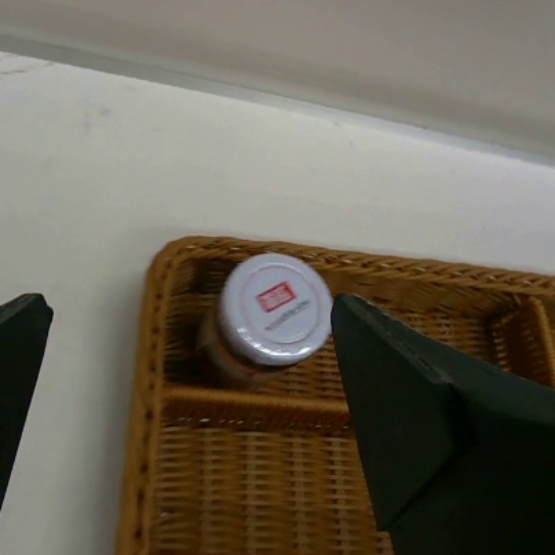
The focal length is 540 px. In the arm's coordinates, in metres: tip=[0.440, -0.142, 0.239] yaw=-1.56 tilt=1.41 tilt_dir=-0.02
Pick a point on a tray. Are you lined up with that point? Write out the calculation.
Tray: at (135, 460)
Where the gripper would land if it went straight down: (138, 428)
Offset right in the image ≈ 0.000 m
Offset up in the image ≈ -0.017 m
Image right, in the arm's axes = (cos(yaw), sin(yaw)) = (cos(-1.56), sin(-1.56)) = (0.011, -1.000)
Image up, in the arm's axes = (-sin(yaw), cos(yaw)) = (1.000, 0.011)
Move = offset right * image right + offset up * image up = 0.000 * (0.011, -1.000) + (-0.017) * (1.000, 0.011) = (-0.017, 0.000) m
Goal = tip + move = (0.440, -0.142) + (-0.017, 0.000) = (0.423, -0.142) m
Distance to move = sqrt((-0.017)^2 + 0.000^2) = 0.017 m
Lined up (within 0.02 m)? 0.017 < 0.02, so yes
